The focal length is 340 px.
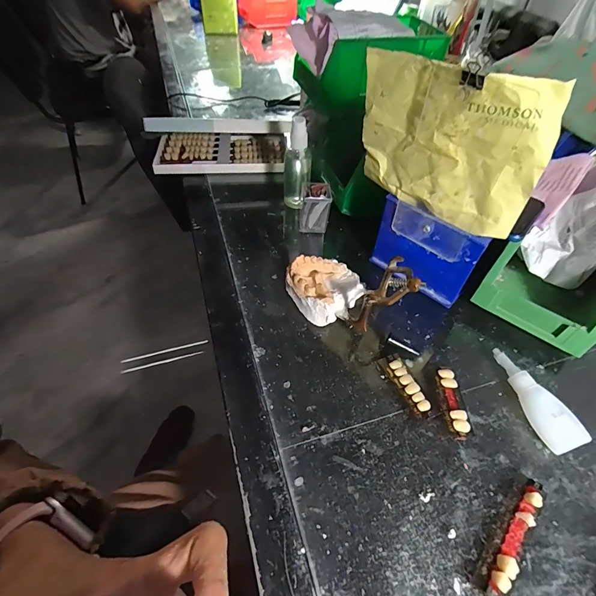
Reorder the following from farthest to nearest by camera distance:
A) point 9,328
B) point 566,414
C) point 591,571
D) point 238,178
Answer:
1. point 9,328
2. point 238,178
3. point 566,414
4. point 591,571

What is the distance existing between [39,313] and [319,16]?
146.4 centimetres

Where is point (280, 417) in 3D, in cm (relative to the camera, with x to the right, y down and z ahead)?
(-1.4, 9.7, 27.6)

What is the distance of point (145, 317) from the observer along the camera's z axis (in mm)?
1307

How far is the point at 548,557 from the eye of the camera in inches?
8.67

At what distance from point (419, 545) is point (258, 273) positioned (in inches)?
10.83

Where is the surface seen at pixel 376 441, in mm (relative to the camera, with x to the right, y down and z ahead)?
(61, 112, 265)

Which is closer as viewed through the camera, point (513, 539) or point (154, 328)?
point (513, 539)

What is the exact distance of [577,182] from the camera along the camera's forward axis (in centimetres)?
32.0

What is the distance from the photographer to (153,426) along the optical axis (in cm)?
98.4

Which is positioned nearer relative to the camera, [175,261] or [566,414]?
[566,414]

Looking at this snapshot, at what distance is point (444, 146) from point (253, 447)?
27.5 centimetres

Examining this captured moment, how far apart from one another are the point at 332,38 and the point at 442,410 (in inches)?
15.73

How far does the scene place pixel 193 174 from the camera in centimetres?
51.0

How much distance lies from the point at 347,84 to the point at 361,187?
13.3 centimetres

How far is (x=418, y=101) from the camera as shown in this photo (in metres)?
0.258

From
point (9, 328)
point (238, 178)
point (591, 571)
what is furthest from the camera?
point (9, 328)

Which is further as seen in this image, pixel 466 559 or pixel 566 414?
pixel 566 414

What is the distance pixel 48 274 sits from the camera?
148.8cm

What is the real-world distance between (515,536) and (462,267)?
0.208m

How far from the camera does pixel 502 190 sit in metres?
0.259

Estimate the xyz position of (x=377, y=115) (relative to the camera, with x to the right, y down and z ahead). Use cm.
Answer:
(6.8, -15.6, 29.1)

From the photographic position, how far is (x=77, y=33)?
151.3cm
